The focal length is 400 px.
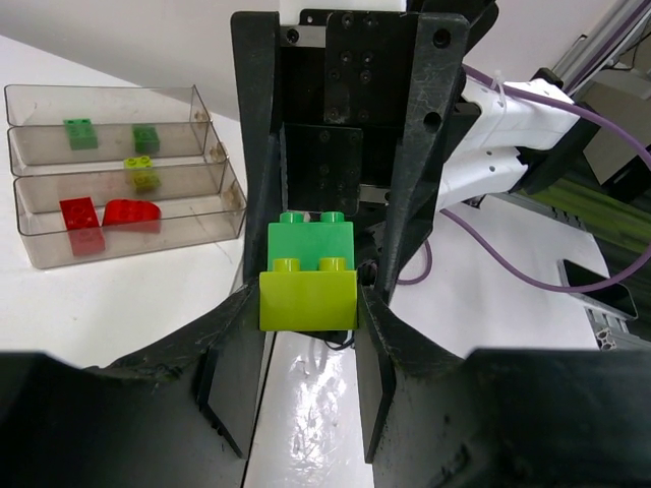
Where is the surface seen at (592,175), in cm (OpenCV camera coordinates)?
(207.6, -56.2, 307.4)

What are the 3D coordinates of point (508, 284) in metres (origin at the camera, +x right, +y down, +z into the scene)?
(0.299, 0.060, 0.651)

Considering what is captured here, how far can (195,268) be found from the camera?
0.476 meters

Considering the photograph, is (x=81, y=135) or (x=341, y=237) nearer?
(x=341, y=237)

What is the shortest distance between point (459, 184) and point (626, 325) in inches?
19.47

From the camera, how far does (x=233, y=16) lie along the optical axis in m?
0.168

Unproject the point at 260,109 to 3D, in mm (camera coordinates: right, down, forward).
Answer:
(-28, -60, 172)

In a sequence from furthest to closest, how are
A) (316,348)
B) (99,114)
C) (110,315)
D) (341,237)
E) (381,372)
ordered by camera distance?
(99,114), (316,348), (110,315), (341,237), (381,372)

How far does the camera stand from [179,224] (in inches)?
17.75

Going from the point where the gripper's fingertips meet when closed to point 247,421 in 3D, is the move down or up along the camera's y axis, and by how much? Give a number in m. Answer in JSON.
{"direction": "down", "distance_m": 0.035}

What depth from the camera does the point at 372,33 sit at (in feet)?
0.563

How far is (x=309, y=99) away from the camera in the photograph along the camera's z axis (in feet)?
0.634

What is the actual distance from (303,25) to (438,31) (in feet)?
0.202

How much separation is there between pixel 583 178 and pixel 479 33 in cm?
329.9

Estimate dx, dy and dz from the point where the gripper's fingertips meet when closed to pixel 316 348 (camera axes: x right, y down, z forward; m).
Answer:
(-0.004, 0.100, 0.313)

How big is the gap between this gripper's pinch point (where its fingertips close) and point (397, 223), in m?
0.044

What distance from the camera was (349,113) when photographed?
18.9 centimetres

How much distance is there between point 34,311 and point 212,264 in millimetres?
183

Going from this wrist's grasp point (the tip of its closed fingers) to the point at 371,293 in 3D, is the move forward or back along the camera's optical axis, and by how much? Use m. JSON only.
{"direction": "back", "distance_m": 0.018}

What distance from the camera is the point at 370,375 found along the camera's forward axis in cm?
9.8

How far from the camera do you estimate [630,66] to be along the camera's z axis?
0.609 m

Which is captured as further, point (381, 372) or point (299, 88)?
point (299, 88)

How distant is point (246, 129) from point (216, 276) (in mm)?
333

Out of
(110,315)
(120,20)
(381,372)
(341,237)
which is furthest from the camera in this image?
(120,20)

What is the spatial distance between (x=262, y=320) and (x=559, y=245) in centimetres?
79.7

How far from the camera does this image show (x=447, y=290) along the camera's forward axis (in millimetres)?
596

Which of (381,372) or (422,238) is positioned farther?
(422,238)
